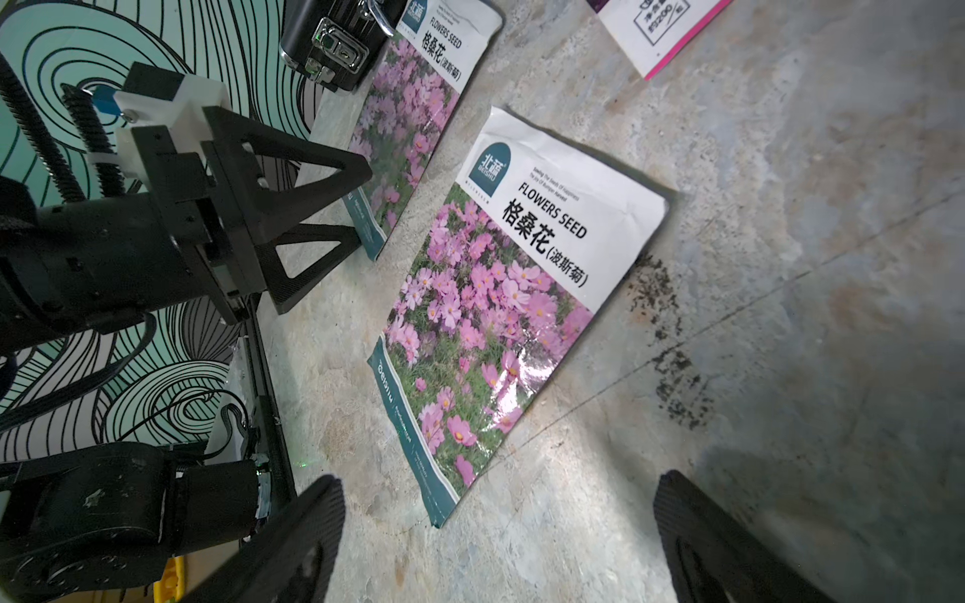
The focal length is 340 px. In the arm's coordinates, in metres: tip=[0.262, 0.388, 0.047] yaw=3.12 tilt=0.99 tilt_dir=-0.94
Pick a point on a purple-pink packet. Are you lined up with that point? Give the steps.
Purple-pink packet: pixel (496, 313)
Spot straight below the gripper: (569, 469)
Gap right in the picture: about -0.030 m
Gap up in the picture: about 0.059 m
Picture right, in the arm's axes = (cos(yaw), sin(yaw)) = (cos(3.12), sin(3.12)) = (-1.000, 0.022)
Picture up, in the arm's axes = (-sin(yaw), cos(yaw)) = (-0.022, -1.000)
Move = gap right * picture right + gap up * picture up = -0.030 * (-1.000, 0.022) + 0.059 * (-0.022, -1.000) = (0.029, -0.060) m
Target = tip + move = (0.262, 0.388) + (0.029, -0.060) = (0.291, 0.328) m
Length of the move = sqrt(0.029^2 + (-0.060)^2) = 0.067 m
Lined up (within 0.02 m)? 0.067 >= 0.02, so no
